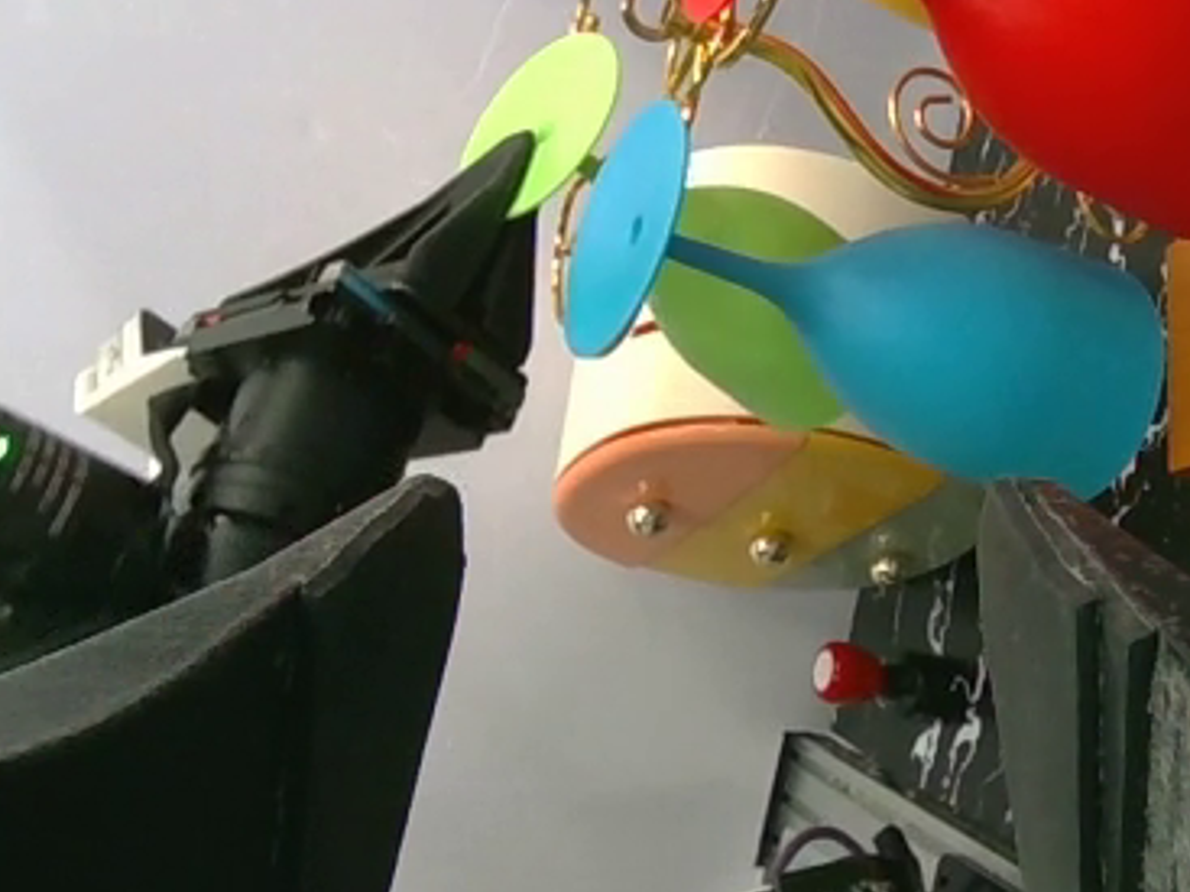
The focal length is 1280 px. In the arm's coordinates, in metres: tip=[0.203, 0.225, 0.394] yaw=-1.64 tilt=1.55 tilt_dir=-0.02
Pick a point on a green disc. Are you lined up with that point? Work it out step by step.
Green disc: pixel (559, 95)
Spot straight below the gripper: right of the picture
Gap right in the picture ≈ -0.175 m
Gap up in the picture ≈ 0.254 m
Picture right, in the arm's axes = (cos(yaw), sin(yaw)) = (cos(-1.64), sin(-1.64)) = (-0.069, -0.998)
Picture up, in the arm's axes = (-sin(yaw), cos(yaw)) = (0.998, -0.069)
Move = gap right × picture right + gap up × picture up = -0.175 × (-0.069, -0.998) + 0.254 × (0.998, -0.069) = (0.266, 0.157) m
Target = tip + move = (0.203, 0.225) + (0.266, 0.157) = (0.469, 0.382) m
Length of the move = √(0.266² + 0.157²) = 0.309 m
Lined up (within 0.02 m)? 0.309 ≥ 0.02, so no
